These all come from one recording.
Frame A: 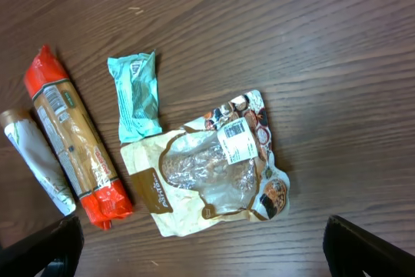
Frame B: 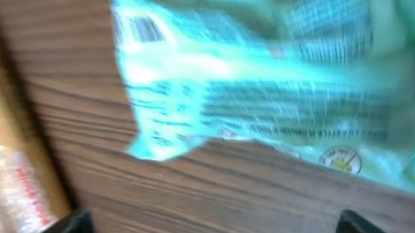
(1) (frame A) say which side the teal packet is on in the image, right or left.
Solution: left
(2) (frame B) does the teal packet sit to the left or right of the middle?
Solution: right
